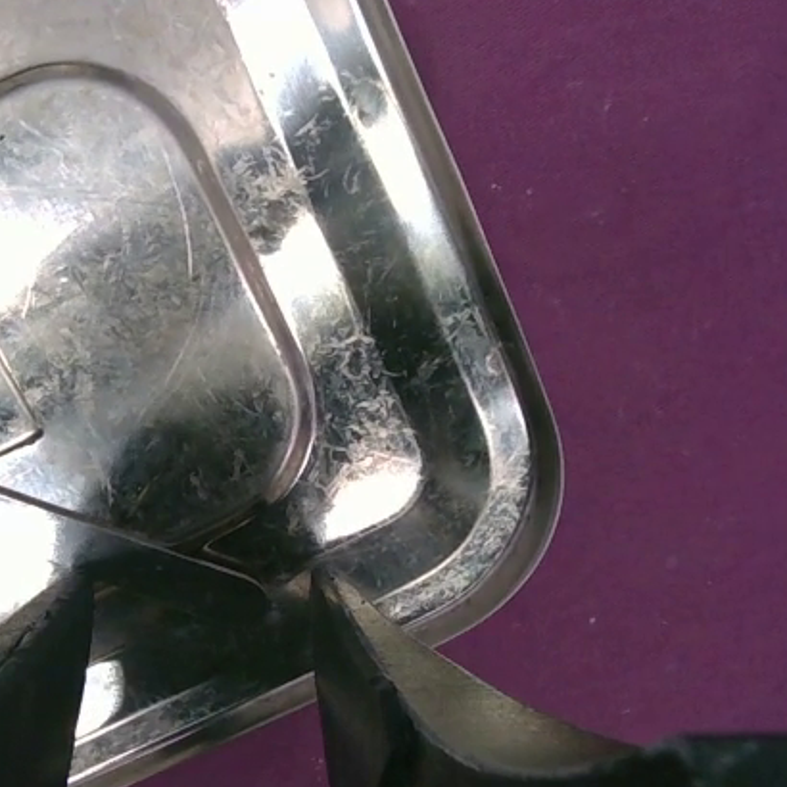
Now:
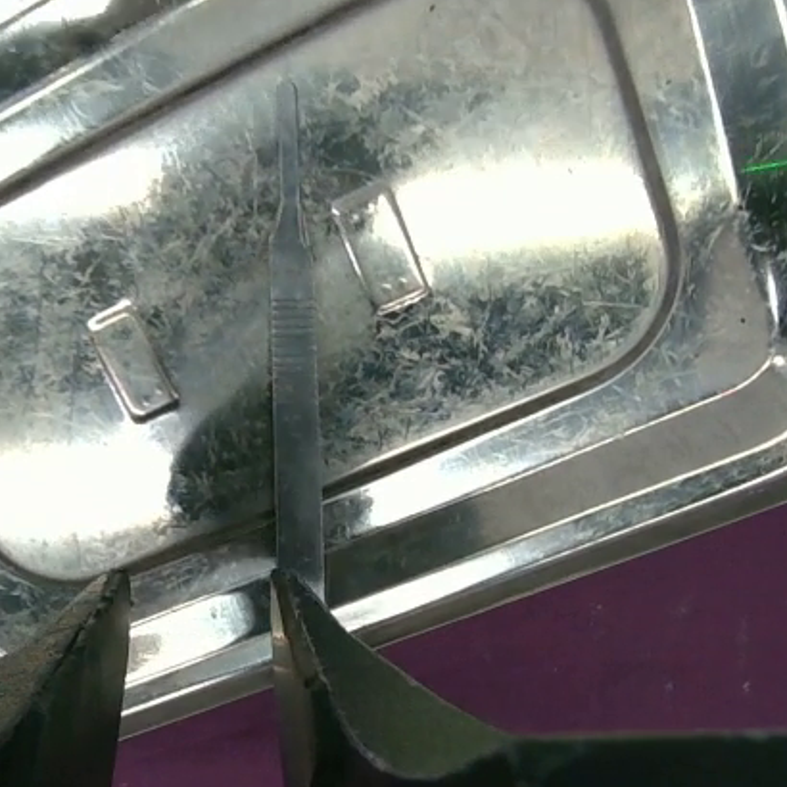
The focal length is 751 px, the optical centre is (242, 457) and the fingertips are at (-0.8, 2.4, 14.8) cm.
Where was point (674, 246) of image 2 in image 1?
[301, 373]
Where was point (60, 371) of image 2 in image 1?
out of view
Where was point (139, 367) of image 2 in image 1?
out of view
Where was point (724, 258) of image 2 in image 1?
[357, 384]
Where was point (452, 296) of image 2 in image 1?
[69, 437]
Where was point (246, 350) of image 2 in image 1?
out of view
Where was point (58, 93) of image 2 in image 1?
out of view
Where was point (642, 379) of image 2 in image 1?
[293, 513]
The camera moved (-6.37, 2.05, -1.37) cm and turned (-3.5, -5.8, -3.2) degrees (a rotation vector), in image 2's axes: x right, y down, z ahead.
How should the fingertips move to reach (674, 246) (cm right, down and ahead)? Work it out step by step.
Match in image 1: (301, 373)
Lens distortion: small
Without the rotation = (301, 373) rotated by (3.5, 5.8, 3.2) degrees = (385, 330)
Disparity in x = 385 - 674 = -289 px
Pixels from centre = 385 - 242 = 143 px
Depth = (focal length · move right - pixels from centre · move ahead) / disparity = (751 · (-6.37) - 143 · (-1.37)) / (-289) = (-4783.87 - (-195.91)) / (-289) = -4587.96 / (-289) = 15.9 cm
Right of the camera = (x - centre x) · depth / focal length = (674 - 242) · 15.9 / 751 = 9.1 cm
Down from the camera = (y - centre y) · depth / focal length = (246 - 457) · 15.9 / 751 = -4.5 cm
Offset = (right, down, depth) - fingertips = (9.1, -4.5, 15.9) - (-0.8, 2.4, 14.8) = (9.9, -6.9, 1.1) cm
Would the fingertips close on that exact spot? no
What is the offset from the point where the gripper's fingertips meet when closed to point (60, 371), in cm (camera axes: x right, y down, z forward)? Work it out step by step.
Match in image 1: out of view, so can't triangulate
Estimated depth ≈ 17.5 cm
Right of the camera = (x - centre x) · depth / focal length = (60 - 242) · 17.5 / 751 = -4.2 cm
Down from the camera = (y - centre y) · depth / focal length = (371 - 457) · 17.5 / 751 = -2.0 cm
Offset = (right, down, depth) - fingertips = (-4.2, -2.0, 17.5) - (-0.8, 2.4, 14.8) = (-3.4, -4.4, 2.7) cm
Would the fingertips close on that exact spot? no
